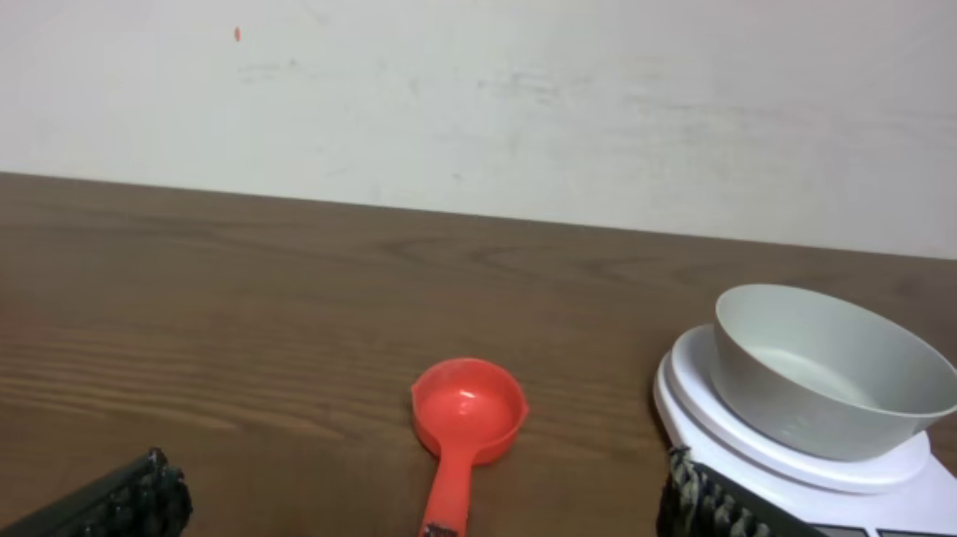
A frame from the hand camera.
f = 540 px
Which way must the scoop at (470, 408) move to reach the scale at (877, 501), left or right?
Right.
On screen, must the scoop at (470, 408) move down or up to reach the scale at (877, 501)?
Down.
